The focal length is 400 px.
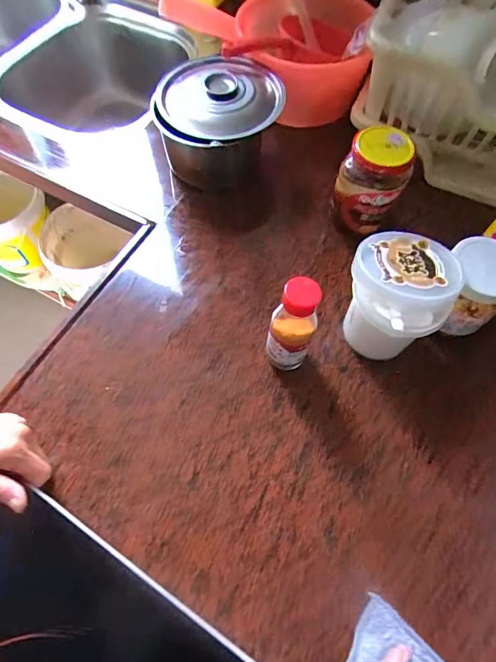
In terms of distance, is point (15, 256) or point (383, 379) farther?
point (15, 256)

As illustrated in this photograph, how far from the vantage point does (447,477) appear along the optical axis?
412 mm

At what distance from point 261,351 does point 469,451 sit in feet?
0.814

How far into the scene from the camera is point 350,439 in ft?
1.387

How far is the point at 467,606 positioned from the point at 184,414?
324 mm

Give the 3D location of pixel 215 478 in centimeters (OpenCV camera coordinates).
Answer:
(-3.3, 15.0, 40.6)

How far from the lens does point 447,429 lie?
43.5 centimetres

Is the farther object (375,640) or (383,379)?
(383,379)

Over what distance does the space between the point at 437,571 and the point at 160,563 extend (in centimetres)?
26.1

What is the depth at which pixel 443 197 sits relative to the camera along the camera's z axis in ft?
1.934

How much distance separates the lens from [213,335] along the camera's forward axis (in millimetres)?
480

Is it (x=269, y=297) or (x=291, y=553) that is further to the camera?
(x=269, y=297)

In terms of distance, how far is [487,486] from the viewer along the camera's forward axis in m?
0.412

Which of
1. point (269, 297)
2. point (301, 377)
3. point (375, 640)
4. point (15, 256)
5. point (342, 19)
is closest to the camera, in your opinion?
point (375, 640)

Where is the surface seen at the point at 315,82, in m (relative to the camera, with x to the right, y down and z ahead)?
(0.096, -0.355, 0.571)

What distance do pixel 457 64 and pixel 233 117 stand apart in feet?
0.881

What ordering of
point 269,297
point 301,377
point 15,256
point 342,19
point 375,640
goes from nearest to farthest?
point 375,640
point 301,377
point 269,297
point 342,19
point 15,256

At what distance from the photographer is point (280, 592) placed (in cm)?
36.3

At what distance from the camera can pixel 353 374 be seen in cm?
45.4

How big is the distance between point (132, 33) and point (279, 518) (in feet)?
3.182

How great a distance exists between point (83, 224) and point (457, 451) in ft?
3.838

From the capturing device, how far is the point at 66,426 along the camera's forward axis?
1.389 ft

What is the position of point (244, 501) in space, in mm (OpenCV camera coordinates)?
(-3, 170, 397)
